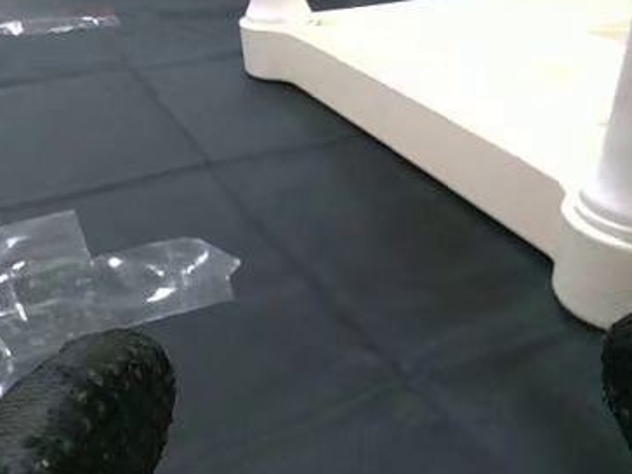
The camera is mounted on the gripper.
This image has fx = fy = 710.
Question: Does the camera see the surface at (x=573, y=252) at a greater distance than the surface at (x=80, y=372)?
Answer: yes

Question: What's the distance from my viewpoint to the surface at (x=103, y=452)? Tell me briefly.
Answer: Depth: 75 mm.

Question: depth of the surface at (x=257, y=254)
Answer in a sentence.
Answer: It's roughly 307 mm from the lens.

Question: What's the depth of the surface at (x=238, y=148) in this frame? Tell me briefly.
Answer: Depth: 409 mm.

